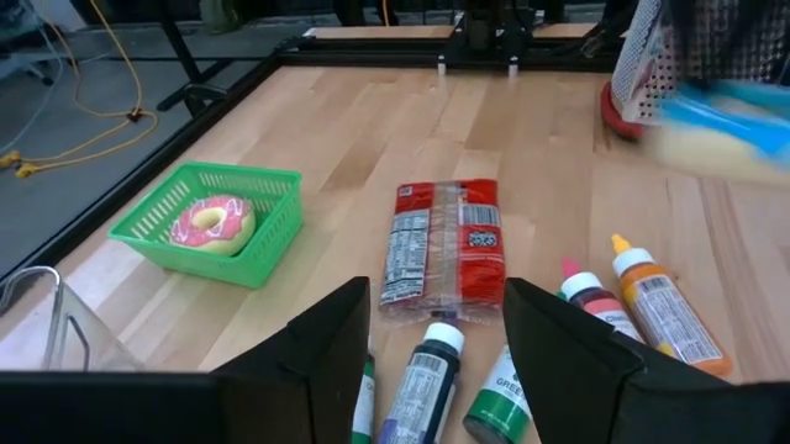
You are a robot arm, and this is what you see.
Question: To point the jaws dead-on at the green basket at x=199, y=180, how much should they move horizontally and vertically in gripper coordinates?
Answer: 230 mm left, then 46 mm down

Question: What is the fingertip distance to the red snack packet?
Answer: Around 237 mm

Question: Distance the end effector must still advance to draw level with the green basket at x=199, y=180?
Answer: Around 329 mm

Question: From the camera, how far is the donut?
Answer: Around 385 mm

